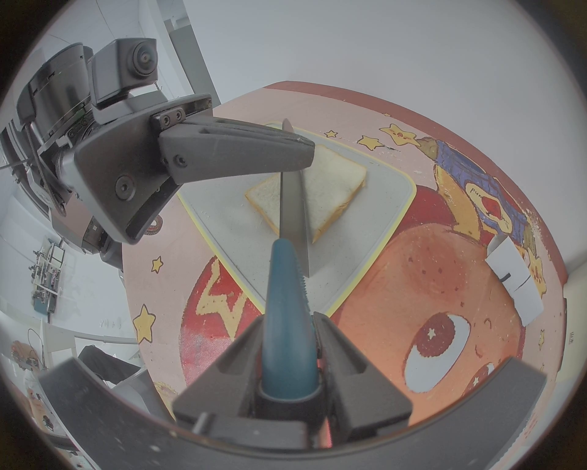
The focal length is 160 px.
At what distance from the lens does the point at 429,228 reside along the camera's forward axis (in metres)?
0.124

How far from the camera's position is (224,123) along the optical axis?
7.2cm

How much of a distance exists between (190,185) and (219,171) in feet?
0.549

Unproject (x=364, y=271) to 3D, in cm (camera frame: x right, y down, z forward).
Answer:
(5.4, 2.8, 11.3)

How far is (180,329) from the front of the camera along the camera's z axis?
11.2 cm

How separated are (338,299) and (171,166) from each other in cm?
13.2

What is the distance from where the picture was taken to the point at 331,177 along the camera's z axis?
0.147m

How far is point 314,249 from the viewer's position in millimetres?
128

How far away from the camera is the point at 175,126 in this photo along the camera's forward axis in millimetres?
63

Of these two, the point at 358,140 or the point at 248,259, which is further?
the point at 358,140

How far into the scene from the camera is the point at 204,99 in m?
0.088

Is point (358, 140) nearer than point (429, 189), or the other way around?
point (429, 189)

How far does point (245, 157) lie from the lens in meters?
0.069

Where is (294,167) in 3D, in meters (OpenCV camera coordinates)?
(0.001, -0.035, 0.078)

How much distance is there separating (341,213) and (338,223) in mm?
10

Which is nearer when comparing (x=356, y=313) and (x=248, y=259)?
(x=356, y=313)
